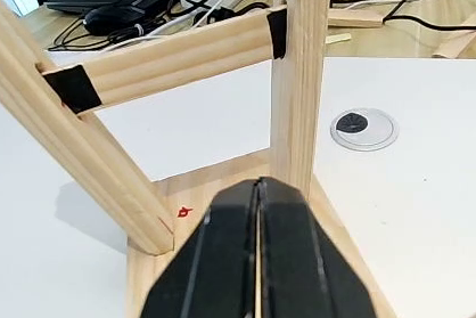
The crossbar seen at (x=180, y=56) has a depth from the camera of 0.16 m.
